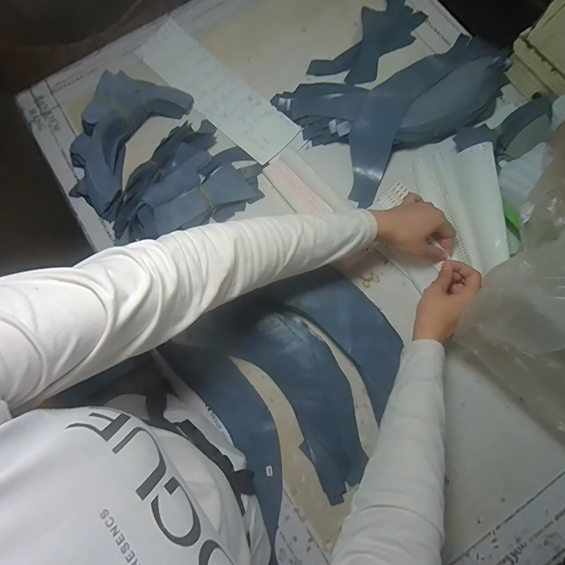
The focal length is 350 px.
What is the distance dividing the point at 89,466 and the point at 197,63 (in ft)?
2.062

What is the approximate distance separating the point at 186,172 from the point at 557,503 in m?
0.669

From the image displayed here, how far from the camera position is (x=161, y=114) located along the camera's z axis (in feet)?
1.879

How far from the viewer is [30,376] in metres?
0.206

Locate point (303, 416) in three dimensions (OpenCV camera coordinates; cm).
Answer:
(2.8, 18.0, 47.1)

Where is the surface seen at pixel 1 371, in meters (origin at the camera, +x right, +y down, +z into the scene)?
(-0.149, 0.048, 0.186)

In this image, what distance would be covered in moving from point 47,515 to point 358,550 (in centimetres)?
25.1

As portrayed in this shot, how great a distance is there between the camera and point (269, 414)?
0.475m

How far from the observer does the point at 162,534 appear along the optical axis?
204 mm

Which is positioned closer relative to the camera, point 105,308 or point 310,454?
point 105,308

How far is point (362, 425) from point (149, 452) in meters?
0.319

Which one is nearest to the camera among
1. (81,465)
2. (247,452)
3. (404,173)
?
(81,465)

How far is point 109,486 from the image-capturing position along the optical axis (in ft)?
0.649

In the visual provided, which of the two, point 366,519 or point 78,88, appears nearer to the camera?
point 366,519

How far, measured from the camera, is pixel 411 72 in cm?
54.9

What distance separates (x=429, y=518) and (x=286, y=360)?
23.8 cm

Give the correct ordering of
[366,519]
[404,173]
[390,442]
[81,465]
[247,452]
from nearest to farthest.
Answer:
[81,465] → [366,519] → [390,442] → [247,452] → [404,173]

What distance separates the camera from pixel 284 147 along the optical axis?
1.845 ft

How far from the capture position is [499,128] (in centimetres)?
52.0

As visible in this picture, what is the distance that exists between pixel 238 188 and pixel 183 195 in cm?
8.2

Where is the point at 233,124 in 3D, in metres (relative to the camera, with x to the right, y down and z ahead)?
(-0.082, -0.262, 0.581)

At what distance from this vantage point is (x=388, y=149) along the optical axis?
0.529 m

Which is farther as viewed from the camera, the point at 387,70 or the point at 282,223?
the point at 387,70
